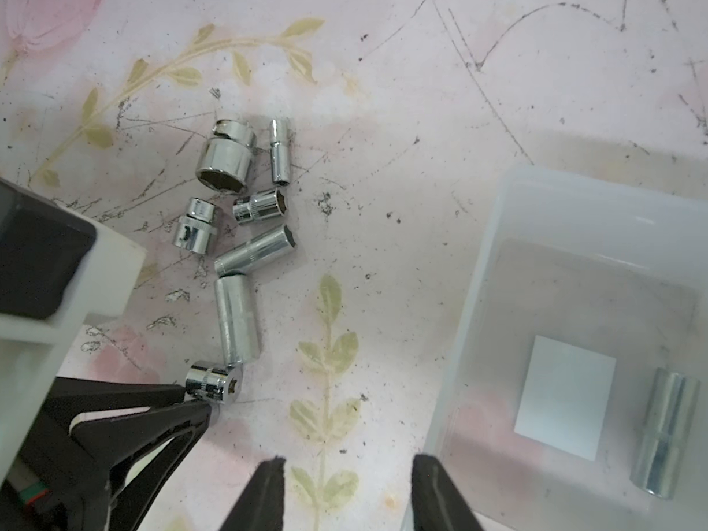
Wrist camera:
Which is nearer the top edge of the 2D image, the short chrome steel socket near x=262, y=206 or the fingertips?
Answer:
The short chrome steel socket near x=262, y=206 is nearer the top of the 2D image than the fingertips.
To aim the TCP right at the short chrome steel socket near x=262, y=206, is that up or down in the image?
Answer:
Up, as the camera sees it.
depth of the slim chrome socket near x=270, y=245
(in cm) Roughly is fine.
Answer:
Maybe 22 centimetres.
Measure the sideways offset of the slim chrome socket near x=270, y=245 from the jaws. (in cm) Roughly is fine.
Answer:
4 centimetres left to line up with the slim chrome socket near x=270, y=245.
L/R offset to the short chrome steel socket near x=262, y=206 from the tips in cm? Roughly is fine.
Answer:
5 centimetres left to line up with the short chrome steel socket near x=262, y=206.
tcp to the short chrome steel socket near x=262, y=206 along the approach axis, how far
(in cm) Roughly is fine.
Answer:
The short chrome steel socket near x=262, y=206: 15 centimetres.
